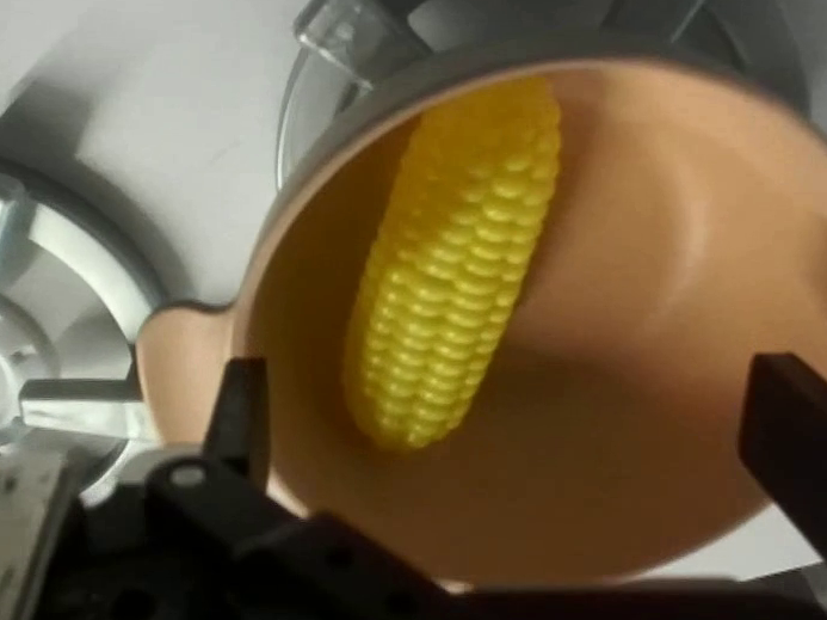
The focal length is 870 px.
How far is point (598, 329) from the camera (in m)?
0.21
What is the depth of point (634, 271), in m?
0.20
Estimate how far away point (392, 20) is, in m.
0.18
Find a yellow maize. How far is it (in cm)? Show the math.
Pixel: (474, 188)
Opposite edges: (377, 234), (520, 282)
Size in the image = √((520 - 377)² + (282 - 234)²) = 151 px
Actual size ≈ 3.0 cm
Depth = focal length × actual size / size in the image = 870 × 3.0 / 151 = 17.3 cm
